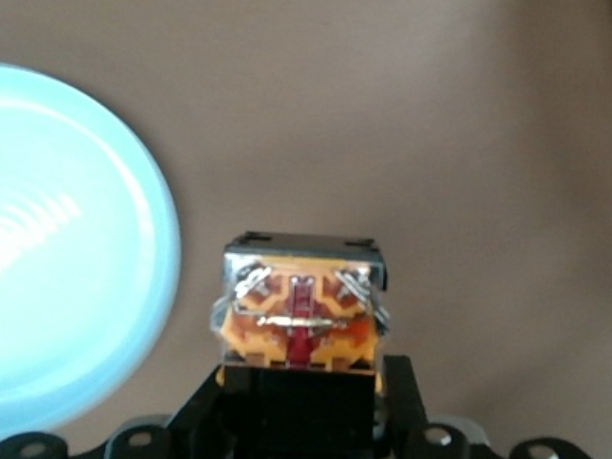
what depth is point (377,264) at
12.8 centimetres
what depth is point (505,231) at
38.0 centimetres
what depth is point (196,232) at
33.9 centimetres
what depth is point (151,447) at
11.8 centimetres
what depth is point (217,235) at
34.2 centimetres
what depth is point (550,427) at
39.3 centimetres
